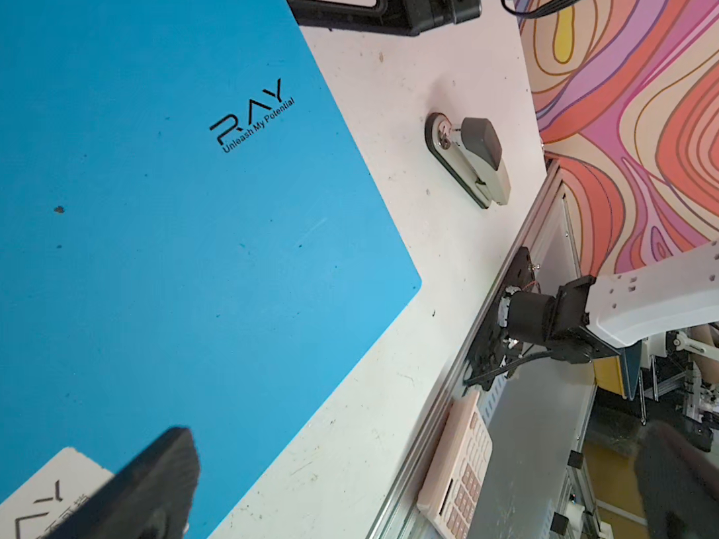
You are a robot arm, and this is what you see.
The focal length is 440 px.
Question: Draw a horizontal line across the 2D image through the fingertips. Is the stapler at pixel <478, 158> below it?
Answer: No.

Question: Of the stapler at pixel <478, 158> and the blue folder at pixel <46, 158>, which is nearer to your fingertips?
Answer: The blue folder — that one's closer.

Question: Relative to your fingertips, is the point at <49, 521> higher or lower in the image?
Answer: In the image, the point at <49, 521> appears lower than the fingertips.

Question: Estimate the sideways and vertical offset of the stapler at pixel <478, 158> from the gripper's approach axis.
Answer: It's 8.0 cm to the right and 8.0 cm down in the gripper's frame.

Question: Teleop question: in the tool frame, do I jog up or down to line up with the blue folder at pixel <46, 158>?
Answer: It's up.

